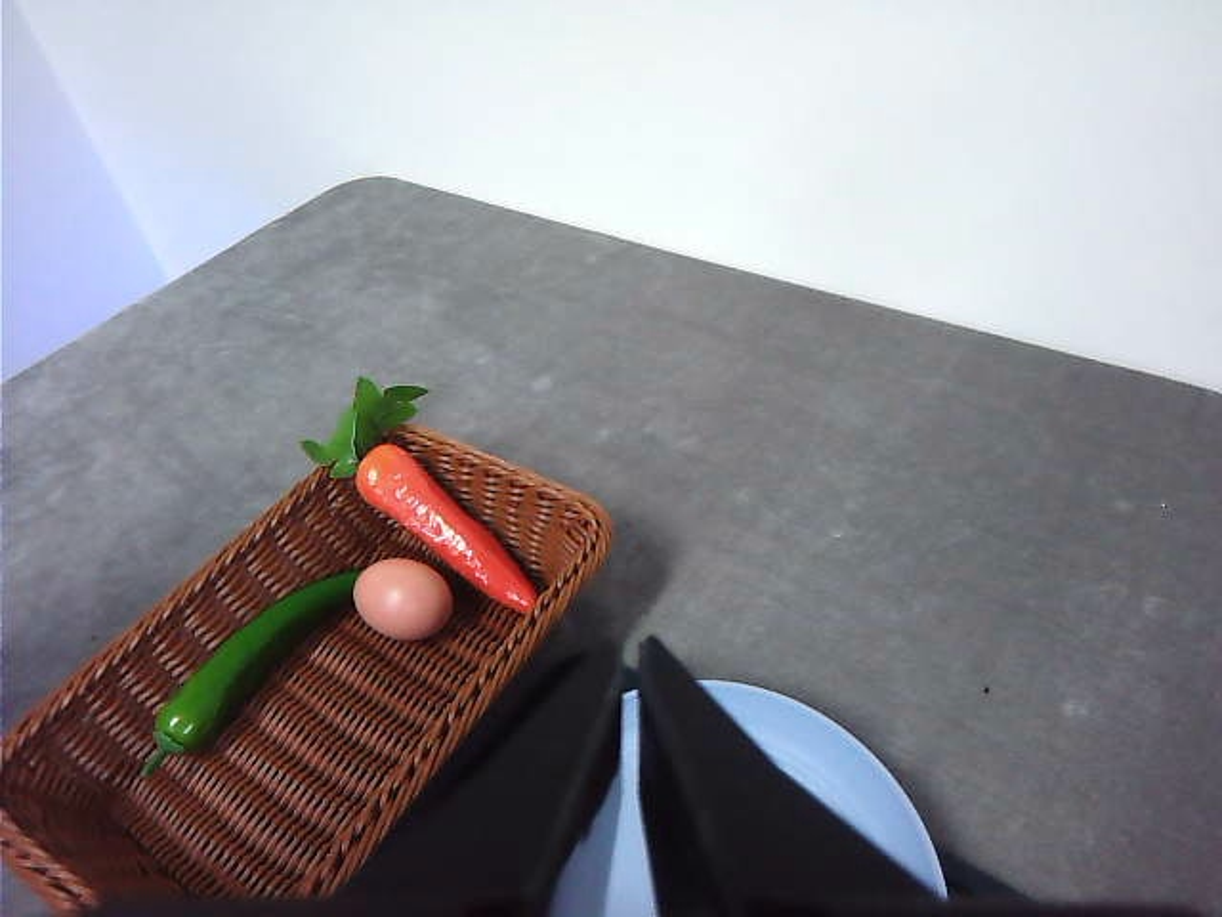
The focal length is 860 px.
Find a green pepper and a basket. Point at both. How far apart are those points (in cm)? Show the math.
Green pepper: at (193, 717), depth ≈ 43.1 cm
Basket: at (277, 812), depth ≈ 42.1 cm
Gap across the image ≈ 6.3 cm
Depth gap = 43.1 − 42.1 = 1.0 cm
Distance = √(gap across the image² + depth gap²) = √(6.3² + 1.0²) = 6.4 cm
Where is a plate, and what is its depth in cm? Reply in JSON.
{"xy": [821, 740], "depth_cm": 40.5}
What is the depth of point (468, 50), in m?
0.779
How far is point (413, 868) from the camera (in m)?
0.068
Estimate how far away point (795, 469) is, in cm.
57.3
